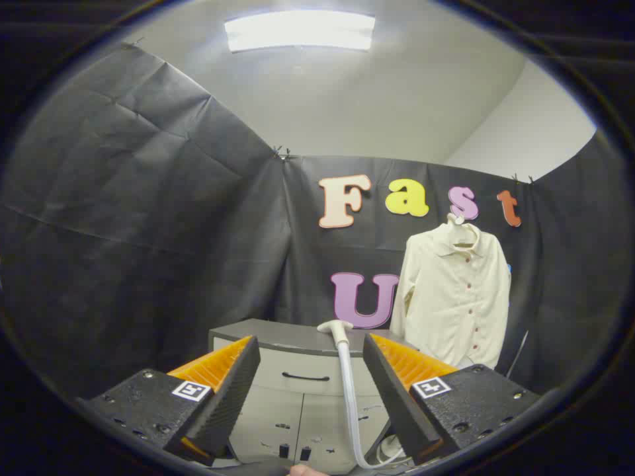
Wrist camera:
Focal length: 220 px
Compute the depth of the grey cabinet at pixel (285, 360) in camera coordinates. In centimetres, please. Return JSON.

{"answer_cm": 40.9}

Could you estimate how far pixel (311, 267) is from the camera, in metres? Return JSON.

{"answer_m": 0.985}

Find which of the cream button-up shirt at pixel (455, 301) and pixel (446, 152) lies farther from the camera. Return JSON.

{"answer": "pixel (446, 152)"}

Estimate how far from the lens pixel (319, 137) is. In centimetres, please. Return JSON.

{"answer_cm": 235.3}

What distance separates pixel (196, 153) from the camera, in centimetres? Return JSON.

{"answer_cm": 56.4}

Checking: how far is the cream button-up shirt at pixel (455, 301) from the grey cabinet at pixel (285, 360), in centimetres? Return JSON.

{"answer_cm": 52.5}

